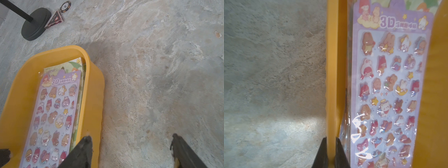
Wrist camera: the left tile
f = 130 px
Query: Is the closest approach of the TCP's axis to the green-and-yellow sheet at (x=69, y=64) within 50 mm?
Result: no
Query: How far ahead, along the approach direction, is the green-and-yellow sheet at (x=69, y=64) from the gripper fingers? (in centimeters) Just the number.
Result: 16.5
